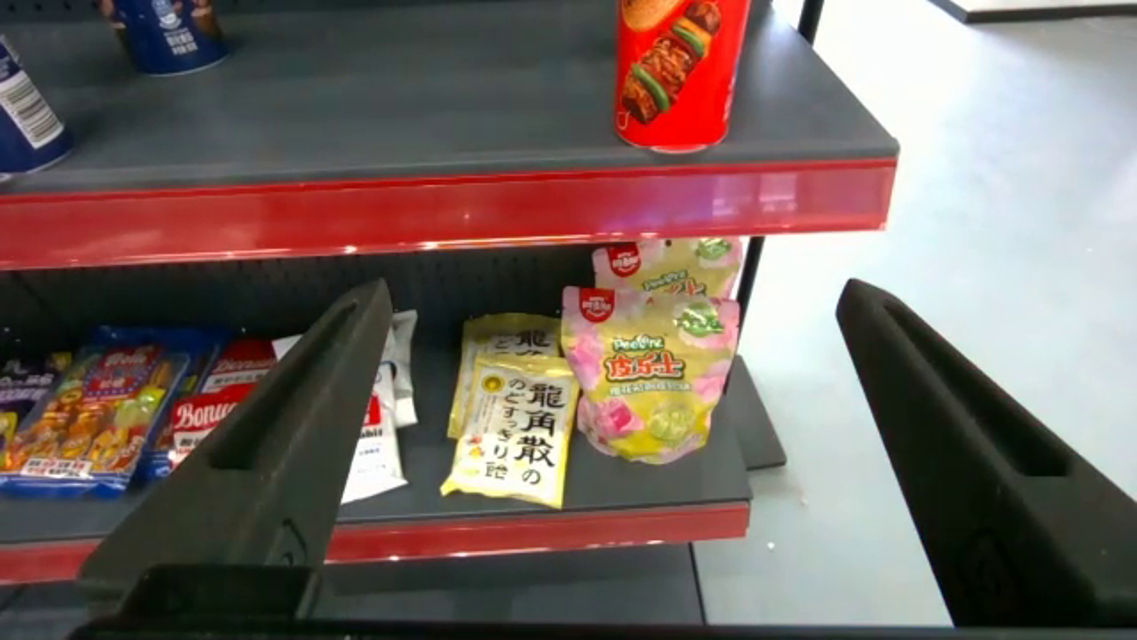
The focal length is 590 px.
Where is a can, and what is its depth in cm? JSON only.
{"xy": [681, 36], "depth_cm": 27.7}
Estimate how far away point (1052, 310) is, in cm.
163.3
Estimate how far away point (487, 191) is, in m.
0.314
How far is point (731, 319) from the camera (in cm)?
57.2
